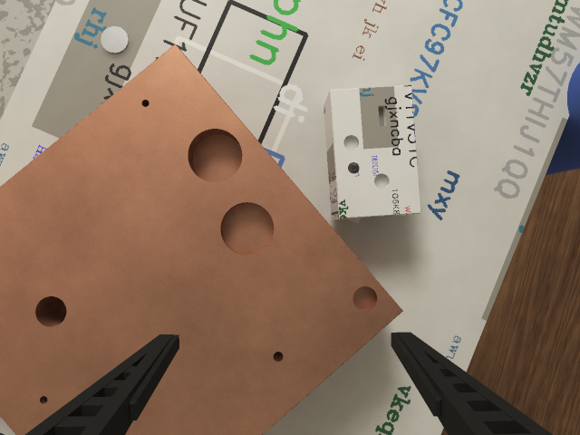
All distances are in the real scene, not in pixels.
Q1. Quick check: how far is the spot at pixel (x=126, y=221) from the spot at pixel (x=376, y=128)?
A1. 7 in.

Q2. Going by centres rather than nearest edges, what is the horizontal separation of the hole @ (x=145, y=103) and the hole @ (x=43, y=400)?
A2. 7 in.

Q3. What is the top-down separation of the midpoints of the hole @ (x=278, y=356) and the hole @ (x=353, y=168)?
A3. 5 in.

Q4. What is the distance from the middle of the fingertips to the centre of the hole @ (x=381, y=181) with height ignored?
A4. 4 in.

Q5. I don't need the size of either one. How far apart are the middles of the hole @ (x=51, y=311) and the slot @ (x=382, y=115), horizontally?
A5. 9 in.

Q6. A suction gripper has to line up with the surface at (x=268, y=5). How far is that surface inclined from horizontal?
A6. 0 deg.

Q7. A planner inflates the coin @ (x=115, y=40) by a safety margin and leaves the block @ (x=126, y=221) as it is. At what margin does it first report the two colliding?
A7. 2 in.

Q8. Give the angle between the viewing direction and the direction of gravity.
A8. 3 deg.

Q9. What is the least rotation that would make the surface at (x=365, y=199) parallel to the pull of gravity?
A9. 90 deg.

